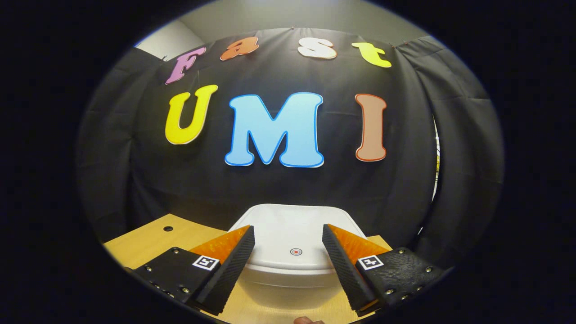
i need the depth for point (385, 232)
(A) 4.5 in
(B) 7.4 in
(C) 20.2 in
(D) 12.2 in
(C)
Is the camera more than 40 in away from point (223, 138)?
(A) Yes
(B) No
(B)
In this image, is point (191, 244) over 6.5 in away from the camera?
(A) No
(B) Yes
(B)
